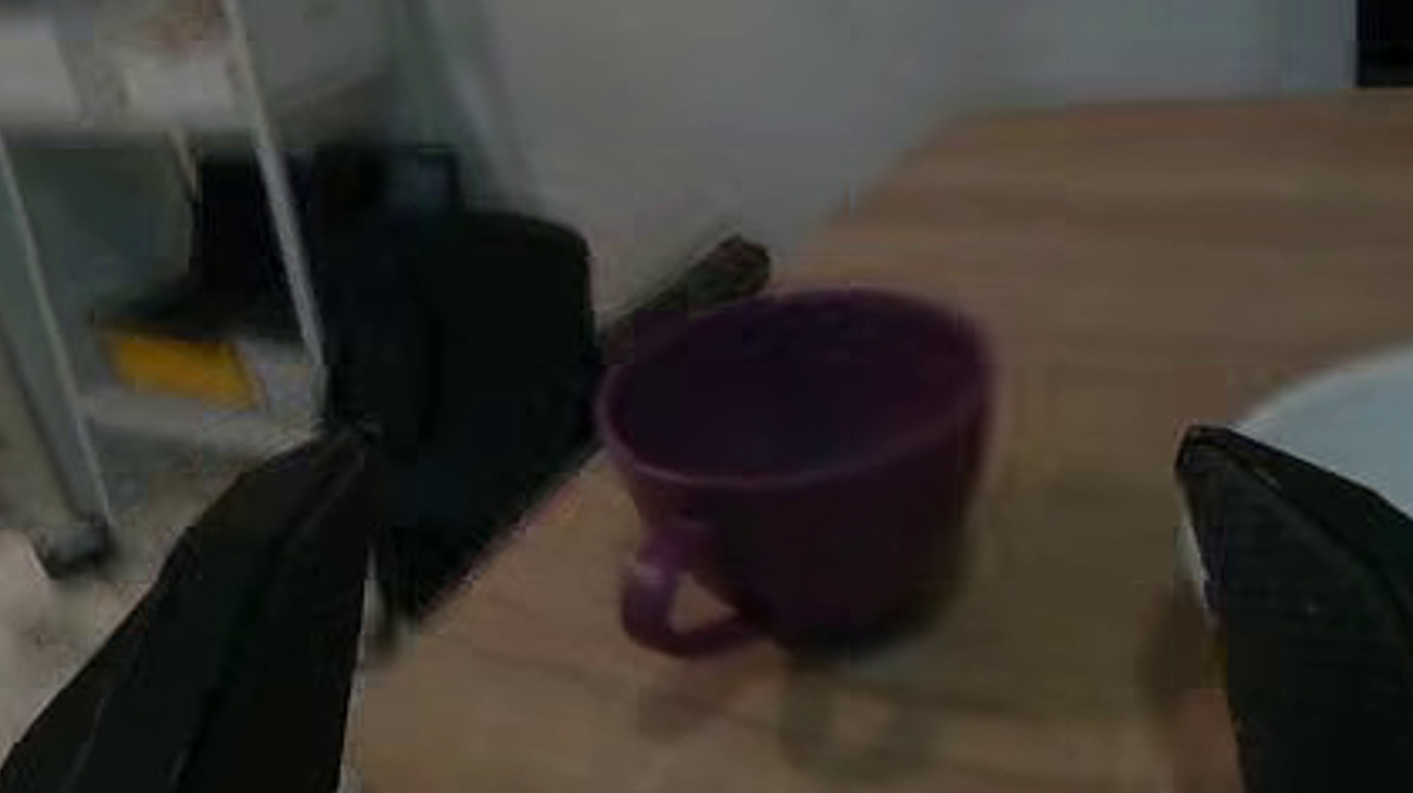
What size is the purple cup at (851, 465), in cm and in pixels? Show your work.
Real span ≈ 7.5 cm
Edges: (630, 483), (980, 456)
Span in pixels = √((980 − 630)² + (483 − 456)²) = 351 px
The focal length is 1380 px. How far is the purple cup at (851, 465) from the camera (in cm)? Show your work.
Depth = focal length × real span / span in pixels = 1380 × 7.5 / 351 = 29.5 cm
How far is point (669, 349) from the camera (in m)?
0.339
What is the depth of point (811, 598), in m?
0.301
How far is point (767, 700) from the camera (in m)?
0.290
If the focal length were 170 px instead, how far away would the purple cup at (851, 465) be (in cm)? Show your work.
Depth = focal length × real span / span in pixels = 170 × 7.5 / 351 = 3.6 cm
